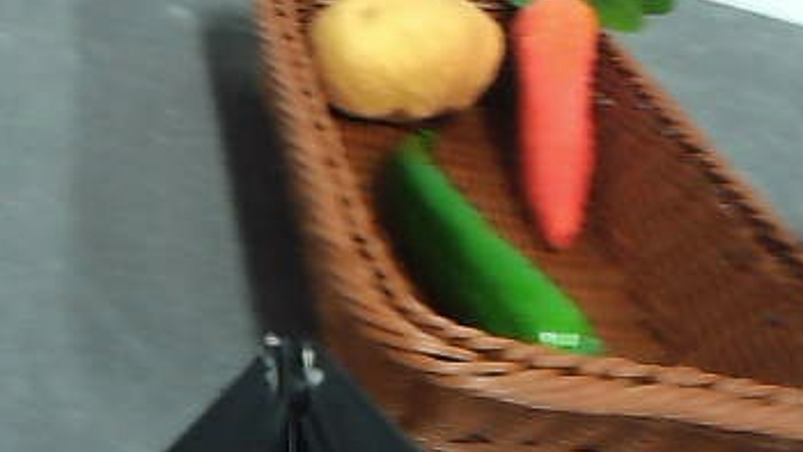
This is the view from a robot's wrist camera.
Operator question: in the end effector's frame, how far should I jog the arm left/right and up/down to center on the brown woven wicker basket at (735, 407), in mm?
Right: 119 millimetres and down: 87 millimetres
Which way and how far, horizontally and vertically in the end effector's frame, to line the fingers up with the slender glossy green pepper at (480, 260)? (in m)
Right: 0.063 metres and down: 0.079 metres
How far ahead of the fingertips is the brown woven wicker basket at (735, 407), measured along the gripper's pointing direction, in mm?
126 millimetres
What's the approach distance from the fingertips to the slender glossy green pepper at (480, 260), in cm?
19.9 centimetres
